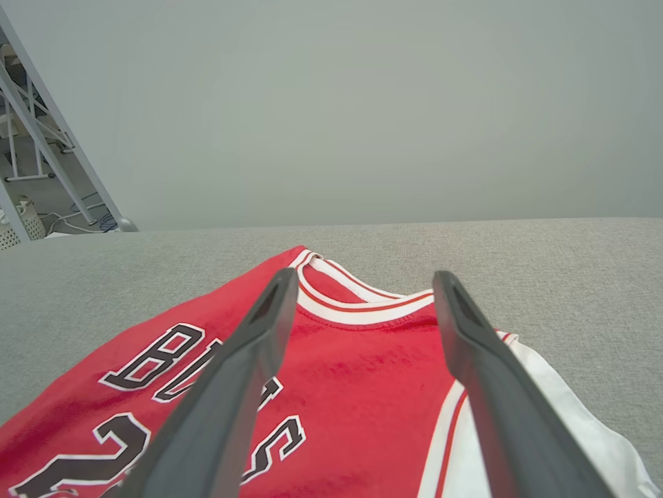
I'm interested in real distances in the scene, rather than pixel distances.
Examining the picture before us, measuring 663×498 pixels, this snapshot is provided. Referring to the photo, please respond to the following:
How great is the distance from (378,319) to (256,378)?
20.4 cm

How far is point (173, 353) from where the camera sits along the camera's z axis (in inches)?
10.35

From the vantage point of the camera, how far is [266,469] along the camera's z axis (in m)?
0.205

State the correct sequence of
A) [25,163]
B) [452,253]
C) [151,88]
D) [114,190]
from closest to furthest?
[452,253] < [151,88] < [114,190] < [25,163]

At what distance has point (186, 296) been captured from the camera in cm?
35.5

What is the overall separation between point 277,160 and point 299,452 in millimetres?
533

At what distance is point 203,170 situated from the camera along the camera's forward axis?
0.696 m

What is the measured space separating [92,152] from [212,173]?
0.270m

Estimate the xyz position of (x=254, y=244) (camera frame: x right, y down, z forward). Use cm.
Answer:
(-9.5, -0.6, 42.6)

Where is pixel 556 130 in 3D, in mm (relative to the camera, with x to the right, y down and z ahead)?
(353, -187, 503)

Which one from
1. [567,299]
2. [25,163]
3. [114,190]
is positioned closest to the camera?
[567,299]

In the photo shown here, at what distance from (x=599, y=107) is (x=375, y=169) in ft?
1.169

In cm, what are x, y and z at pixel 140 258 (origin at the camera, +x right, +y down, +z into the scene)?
(-24.0, 1.2, 43.9)

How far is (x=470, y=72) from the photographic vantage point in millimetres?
484

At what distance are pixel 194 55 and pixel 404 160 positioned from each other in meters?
0.389

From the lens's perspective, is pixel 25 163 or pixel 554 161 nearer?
pixel 554 161

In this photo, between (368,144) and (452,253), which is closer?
(452,253)

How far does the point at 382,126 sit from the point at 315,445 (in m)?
0.490

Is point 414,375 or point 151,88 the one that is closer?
point 414,375

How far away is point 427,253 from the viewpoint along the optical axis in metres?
0.359

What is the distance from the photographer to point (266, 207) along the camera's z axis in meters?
0.719

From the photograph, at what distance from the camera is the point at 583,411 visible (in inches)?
7.89

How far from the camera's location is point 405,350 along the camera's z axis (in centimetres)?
24.9
